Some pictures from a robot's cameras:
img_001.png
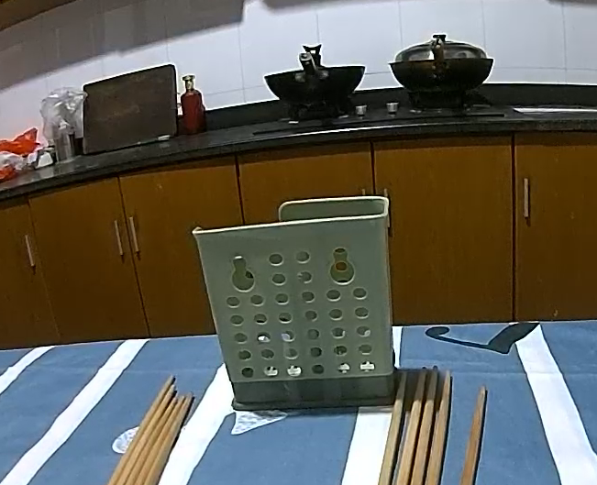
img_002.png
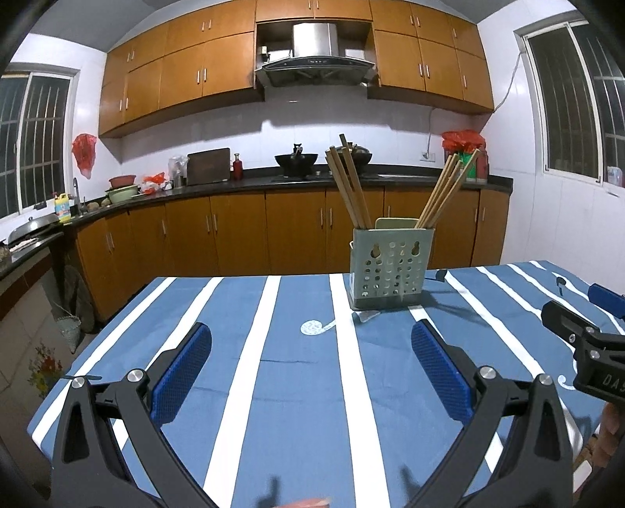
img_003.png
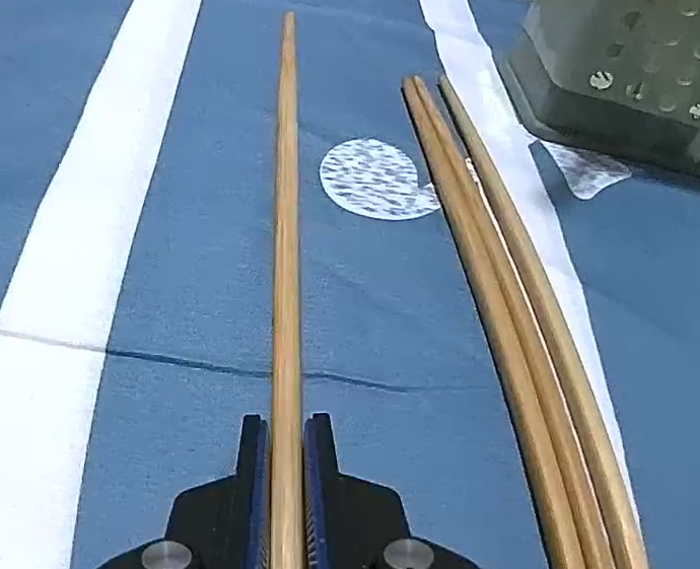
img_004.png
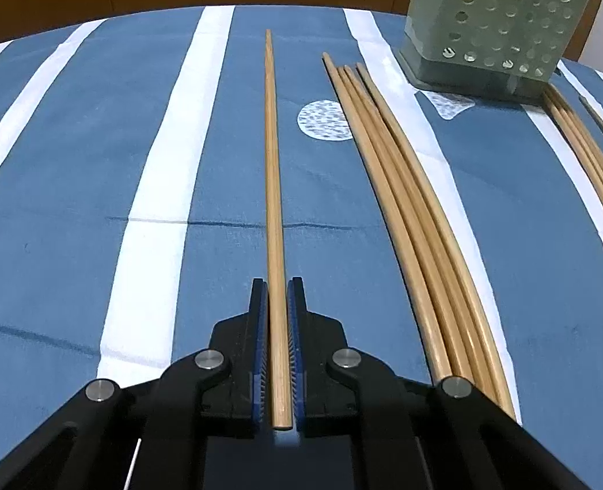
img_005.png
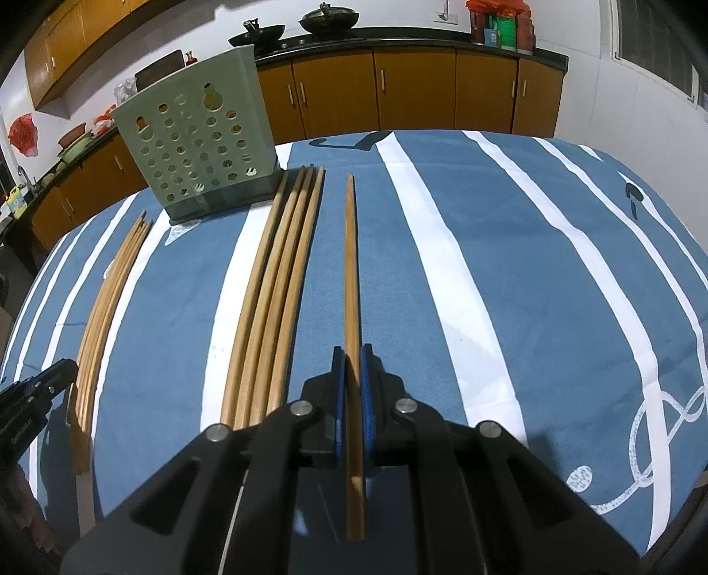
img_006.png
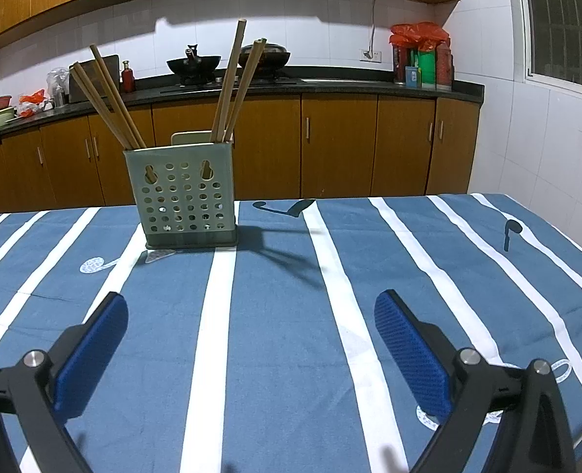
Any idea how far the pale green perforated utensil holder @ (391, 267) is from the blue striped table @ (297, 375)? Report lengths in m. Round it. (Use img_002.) 0.2 metres
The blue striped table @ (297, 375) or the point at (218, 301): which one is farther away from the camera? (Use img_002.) the point at (218, 301)
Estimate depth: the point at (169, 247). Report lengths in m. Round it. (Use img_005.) 0.2 metres
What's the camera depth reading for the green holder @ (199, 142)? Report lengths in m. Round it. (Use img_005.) 0.2 metres
